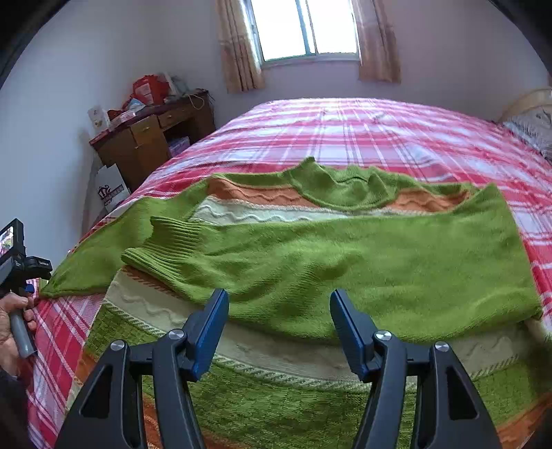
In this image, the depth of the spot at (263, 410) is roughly 8 cm.
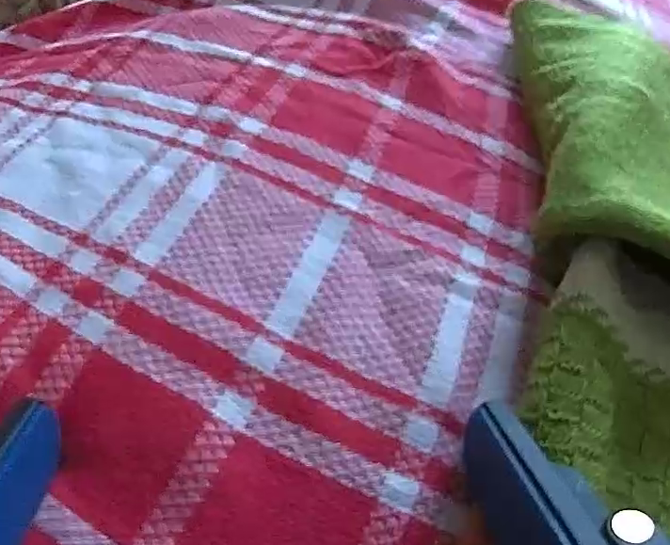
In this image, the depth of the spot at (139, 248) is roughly 13 cm.
